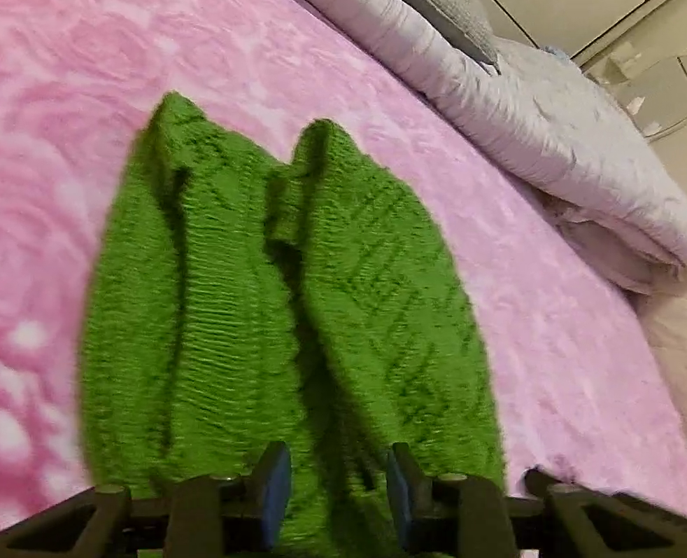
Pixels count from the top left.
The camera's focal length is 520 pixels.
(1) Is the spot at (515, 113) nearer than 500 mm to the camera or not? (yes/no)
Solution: no
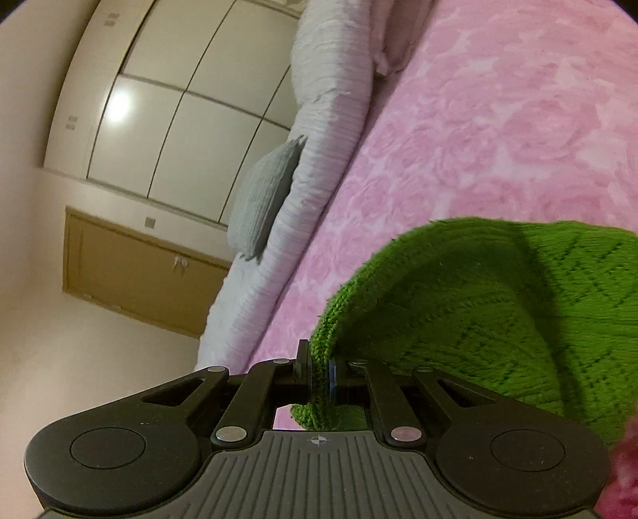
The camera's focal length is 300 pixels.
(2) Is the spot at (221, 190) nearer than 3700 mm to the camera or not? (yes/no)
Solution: yes
